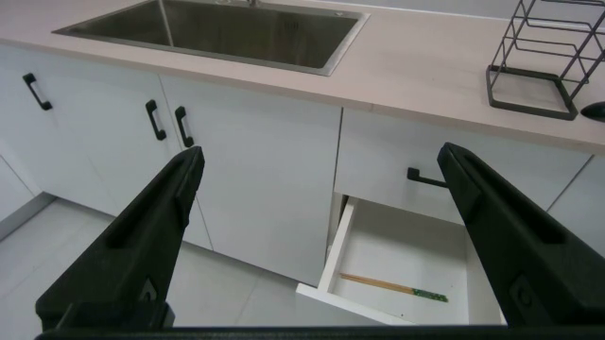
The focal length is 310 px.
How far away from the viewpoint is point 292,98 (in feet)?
1.777

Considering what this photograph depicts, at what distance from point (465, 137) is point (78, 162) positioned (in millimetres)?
1027

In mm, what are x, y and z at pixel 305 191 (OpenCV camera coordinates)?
(16, 38, 682)

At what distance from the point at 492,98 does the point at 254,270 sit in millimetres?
841

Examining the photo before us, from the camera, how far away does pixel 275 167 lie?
0.666 meters

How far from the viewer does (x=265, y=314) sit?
3.101ft

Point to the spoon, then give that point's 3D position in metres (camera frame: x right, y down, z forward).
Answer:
(596, 110), at (0.447, -0.095, 0.459)

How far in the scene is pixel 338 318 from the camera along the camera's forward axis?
50.6 centimetres

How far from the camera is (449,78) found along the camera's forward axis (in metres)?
0.560

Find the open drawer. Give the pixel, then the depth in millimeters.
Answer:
[331,259], 589 millimeters

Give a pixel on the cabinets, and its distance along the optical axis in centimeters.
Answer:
[256, 179], 71.2 centimeters

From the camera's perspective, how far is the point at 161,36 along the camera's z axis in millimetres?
979

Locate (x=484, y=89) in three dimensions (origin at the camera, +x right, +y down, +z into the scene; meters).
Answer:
(0.321, -0.146, 0.529)

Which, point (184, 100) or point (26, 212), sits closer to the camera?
point (184, 100)

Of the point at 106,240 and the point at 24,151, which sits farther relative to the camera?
the point at 24,151

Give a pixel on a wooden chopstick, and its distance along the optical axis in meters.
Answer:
(392, 288), 0.689 meters

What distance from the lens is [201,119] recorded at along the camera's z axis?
2.125ft

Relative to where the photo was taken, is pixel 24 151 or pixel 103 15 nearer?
pixel 103 15

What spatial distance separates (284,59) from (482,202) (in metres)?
0.910

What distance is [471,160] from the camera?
0.116 metres

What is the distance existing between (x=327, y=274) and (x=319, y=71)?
0.373 meters
